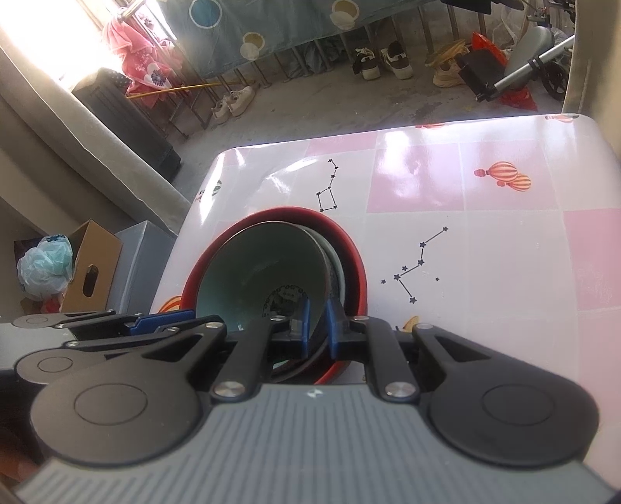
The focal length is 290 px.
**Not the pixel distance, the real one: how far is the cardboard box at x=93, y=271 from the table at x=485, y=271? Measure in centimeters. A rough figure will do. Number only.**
77

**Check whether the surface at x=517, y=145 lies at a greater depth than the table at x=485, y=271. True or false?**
True.

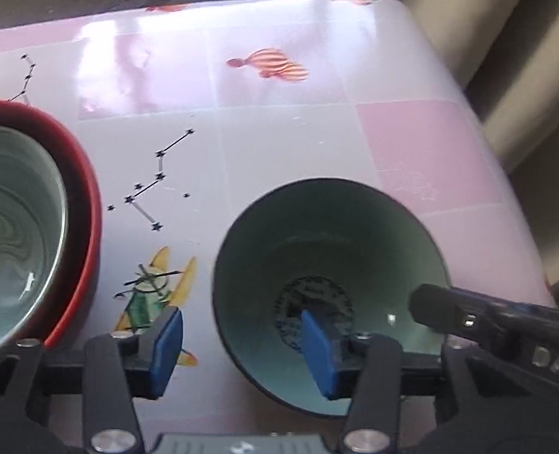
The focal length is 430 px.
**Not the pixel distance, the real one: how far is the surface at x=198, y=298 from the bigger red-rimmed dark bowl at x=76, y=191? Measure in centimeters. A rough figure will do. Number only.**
9

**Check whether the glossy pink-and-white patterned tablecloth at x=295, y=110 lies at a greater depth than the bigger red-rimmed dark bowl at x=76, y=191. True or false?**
True.

